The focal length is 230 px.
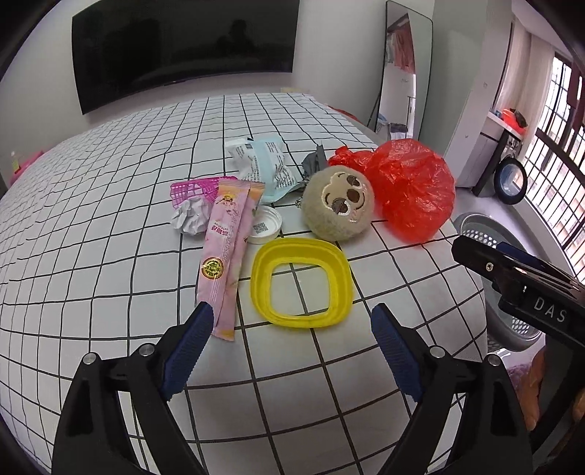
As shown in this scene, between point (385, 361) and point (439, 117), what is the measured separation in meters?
1.76

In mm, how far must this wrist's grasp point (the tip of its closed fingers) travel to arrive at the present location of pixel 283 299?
34

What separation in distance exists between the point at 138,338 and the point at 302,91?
4.979ft

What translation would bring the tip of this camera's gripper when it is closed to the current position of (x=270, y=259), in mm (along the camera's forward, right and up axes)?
(44, -18, 23)

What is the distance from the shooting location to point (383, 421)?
0.348 feet

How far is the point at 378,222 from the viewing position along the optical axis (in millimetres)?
224

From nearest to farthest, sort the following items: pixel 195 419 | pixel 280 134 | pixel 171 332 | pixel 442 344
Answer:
1. pixel 171 332
2. pixel 195 419
3. pixel 442 344
4. pixel 280 134

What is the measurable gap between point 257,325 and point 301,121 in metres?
0.39

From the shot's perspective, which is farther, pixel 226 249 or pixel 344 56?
pixel 344 56

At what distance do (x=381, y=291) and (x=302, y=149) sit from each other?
23.5 centimetres

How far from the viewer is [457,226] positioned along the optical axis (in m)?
0.28

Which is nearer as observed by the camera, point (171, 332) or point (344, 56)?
point (171, 332)

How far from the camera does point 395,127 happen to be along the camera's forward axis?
1.33m

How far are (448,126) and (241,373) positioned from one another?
70.16 inches

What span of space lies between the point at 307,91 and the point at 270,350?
1511mm

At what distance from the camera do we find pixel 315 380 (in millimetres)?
126

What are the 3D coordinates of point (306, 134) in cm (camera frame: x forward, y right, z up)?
(35.1, 2.4, 18.9)

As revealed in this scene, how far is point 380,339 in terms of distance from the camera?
9.6 cm

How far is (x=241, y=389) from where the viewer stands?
118 millimetres

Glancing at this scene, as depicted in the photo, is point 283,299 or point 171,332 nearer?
point 171,332

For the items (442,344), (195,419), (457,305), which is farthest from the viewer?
(457,305)

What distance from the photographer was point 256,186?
189mm

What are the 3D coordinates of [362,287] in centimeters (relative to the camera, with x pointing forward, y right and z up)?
(17.4, 5.6, -3.5)

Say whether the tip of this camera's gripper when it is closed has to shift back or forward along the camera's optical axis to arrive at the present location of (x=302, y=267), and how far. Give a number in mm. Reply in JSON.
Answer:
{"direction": "forward", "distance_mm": 52}

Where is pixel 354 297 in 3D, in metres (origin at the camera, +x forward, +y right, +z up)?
(0.168, 0.048, -0.042)

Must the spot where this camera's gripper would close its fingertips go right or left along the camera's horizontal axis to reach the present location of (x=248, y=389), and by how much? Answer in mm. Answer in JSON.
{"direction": "left", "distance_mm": 28}

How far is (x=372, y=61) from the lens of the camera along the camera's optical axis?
1052 mm
